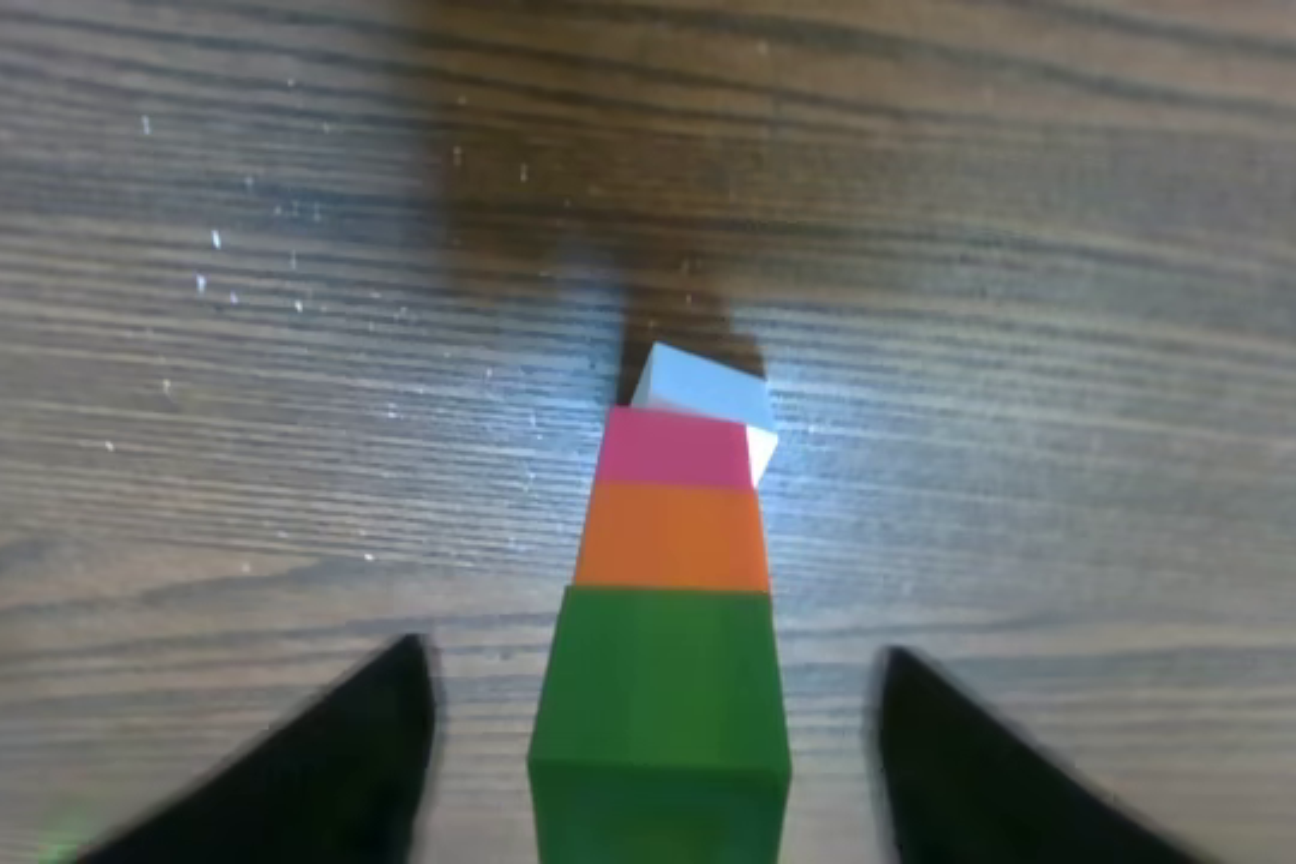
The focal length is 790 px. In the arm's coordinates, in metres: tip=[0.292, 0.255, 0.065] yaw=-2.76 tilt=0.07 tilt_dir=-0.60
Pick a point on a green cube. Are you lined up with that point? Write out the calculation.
Green cube: pixel (658, 685)
Where the gripper would land: (652, 681)
Offset right in the image ~ 0.001 m
Offset up in the image ~ 0.010 m
Image right, in the arm's axes = (cos(yaw), sin(yaw)) = (cos(-2.76), sin(-2.76)) = (-0.928, -0.372)
Image up, in the arm's axes = (-sin(yaw), cos(yaw)) = (0.372, -0.928)
Move = offset right * image right + offset up * image up = 0.001 * (-0.928, -0.372) + 0.010 * (0.372, -0.928) = (0.003, -0.010) m
Target = tip + move = (0.292, 0.255) + (0.003, -0.010) = (0.295, 0.245) m
Length of the move = sqrt(0.003**2 + (-0.010)**2) = 0.010 m
Lined up (within 0.02 m)? 0.010 < 0.02, so yes
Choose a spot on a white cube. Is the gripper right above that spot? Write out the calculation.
White cube: pixel (706, 385)
Where the gripper would land: (652, 681)
Offset right in the image ~ 0.007 m
Offset up in the image ~ 0.013 m
Image right, in the arm's axes = (cos(yaw), sin(yaw)) = (cos(-2.76), sin(-2.76)) = (-0.928, -0.372)
Image up, in the arm's axes = (-sin(yaw), cos(yaw)) = (0.372, -0.928)
Move = offset right * image right + offset up * image up = 0.007 * (-0.928, -0.372) + 0.013 * (0.372, -0.928) = (-0.002, -0.015) m
Target = tip + move = (0.292, 0.255) + (-0.002, -0.015) = (0.290, 0.240) m
Length of the move = sqrt((-0.002)**2 + (-0.015)**2) = 0.015 m
Lined up (within 0.02 m)? 0.015 < 0.02, so yes
